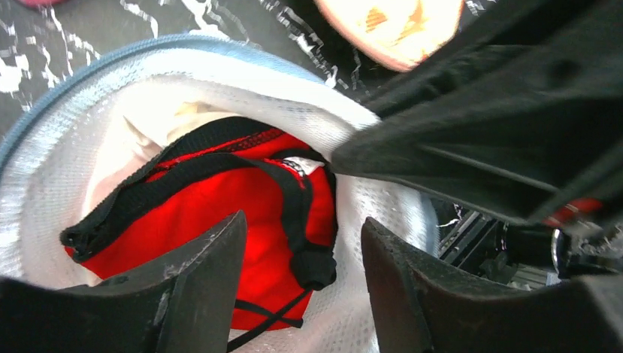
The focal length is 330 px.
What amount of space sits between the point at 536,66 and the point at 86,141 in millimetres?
153

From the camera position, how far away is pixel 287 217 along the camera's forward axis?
0.159 metres

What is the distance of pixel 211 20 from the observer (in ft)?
0.807

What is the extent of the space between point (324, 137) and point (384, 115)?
0.025m

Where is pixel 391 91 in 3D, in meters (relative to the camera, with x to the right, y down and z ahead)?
(0.030, -0.032, 0.123)

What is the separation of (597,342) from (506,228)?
380 millimetres

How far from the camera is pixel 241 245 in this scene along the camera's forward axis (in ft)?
0.459

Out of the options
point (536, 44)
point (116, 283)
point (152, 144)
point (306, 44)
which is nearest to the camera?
point (116, 283)

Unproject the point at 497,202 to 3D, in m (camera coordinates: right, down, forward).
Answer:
(0.071, 0.010, 0.124)

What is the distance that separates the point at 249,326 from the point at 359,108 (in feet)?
0.409

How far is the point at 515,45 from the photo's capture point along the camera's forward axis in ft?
0.331

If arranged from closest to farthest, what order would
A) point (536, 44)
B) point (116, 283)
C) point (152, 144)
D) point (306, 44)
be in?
1. point (116, 283)
2. point (536, 44)
3. point (152, 144)
4. point (306, 44)

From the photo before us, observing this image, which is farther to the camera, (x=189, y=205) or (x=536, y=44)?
(x=189, y=205)

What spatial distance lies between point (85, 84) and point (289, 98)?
6.6 cm

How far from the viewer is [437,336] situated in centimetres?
6.1

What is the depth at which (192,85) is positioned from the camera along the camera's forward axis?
4.59 inches

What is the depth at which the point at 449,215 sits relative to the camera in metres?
0.344

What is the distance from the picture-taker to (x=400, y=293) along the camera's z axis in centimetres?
8.4

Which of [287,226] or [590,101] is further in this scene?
[287,226]

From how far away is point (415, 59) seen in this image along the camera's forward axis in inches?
10.67

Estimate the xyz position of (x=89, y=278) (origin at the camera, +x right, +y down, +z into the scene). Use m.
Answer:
(-0.104, 0.047, 0.148)

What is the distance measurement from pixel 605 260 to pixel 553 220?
21.1cm
